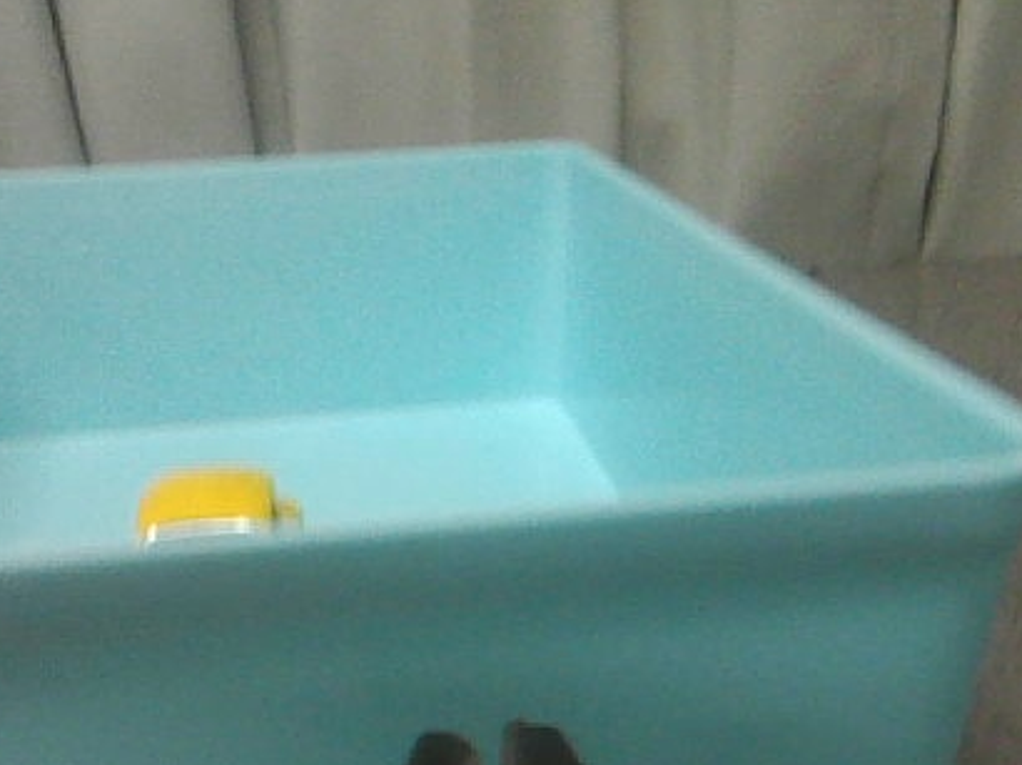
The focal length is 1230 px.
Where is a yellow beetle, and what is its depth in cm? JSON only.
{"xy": [215, 502], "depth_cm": 31.3}
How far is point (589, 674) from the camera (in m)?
0.17
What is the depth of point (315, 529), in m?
0.15
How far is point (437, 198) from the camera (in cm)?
44.0
